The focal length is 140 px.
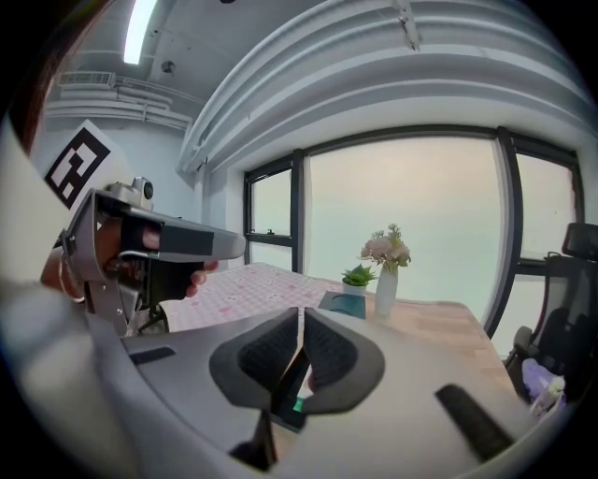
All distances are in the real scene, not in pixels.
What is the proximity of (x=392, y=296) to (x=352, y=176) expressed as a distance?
937 mm

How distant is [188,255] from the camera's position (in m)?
0.09

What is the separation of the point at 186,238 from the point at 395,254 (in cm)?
48.7

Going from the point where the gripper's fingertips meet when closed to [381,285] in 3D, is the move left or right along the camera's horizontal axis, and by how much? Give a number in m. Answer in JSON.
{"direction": "right", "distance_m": 0.298}

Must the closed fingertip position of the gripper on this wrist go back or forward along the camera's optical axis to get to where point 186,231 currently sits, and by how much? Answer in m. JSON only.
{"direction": "back", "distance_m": 0.021}

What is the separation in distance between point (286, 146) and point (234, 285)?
1.23 m

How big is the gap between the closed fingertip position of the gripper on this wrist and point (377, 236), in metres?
0.50

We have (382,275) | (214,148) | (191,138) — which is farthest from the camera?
(214,148)

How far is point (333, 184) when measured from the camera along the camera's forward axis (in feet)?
3.80

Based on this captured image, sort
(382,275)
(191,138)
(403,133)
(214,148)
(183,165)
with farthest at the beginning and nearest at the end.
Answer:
1. (183,165)
2. (214,148)
3. (191,138)
4. (403,133)
5. (382,275)

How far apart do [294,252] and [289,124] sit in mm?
1119

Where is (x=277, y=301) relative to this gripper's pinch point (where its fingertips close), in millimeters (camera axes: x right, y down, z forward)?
(-94, 218, 468)

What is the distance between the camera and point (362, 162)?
98.0 centimetres

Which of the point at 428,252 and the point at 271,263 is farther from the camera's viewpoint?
the point at 271,263

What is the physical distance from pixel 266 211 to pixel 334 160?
981 millimetres

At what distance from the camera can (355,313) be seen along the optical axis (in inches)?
15.02

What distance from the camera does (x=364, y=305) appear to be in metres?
0.42

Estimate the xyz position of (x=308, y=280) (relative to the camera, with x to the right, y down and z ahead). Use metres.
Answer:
(0.044, 0.246, 0.819)

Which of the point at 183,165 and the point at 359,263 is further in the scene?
the point at 183,165

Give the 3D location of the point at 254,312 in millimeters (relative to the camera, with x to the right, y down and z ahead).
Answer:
(-177, 280, 484)

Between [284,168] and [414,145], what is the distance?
118.0cm

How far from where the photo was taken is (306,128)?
89.3 centimetres

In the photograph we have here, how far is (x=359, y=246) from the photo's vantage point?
1064 mm

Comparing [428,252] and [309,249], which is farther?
[309,249]

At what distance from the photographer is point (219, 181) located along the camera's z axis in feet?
5.91

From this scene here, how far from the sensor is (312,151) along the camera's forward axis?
3.885 feet

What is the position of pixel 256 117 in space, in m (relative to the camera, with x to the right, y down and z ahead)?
(-0.397, -1.076, 0.991)
